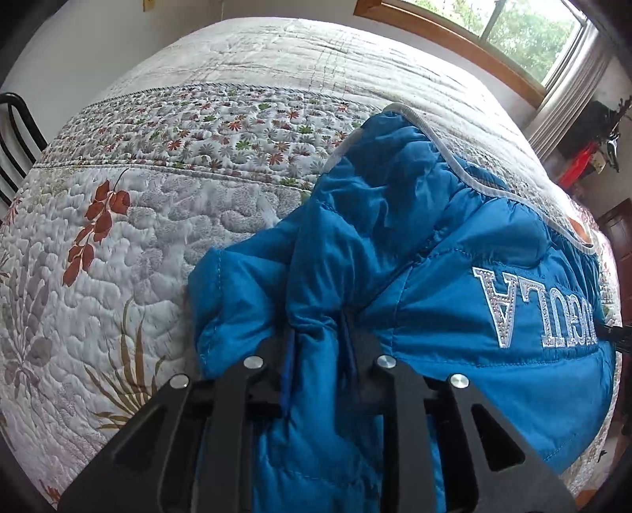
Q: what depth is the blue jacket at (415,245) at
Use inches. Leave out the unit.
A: 4.6
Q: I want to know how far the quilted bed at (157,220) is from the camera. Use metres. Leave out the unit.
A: 0.150
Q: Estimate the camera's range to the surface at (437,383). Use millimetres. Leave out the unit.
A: 66
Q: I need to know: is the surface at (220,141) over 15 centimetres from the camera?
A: yep
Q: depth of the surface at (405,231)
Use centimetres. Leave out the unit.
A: 11.3
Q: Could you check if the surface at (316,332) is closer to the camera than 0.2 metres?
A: yep
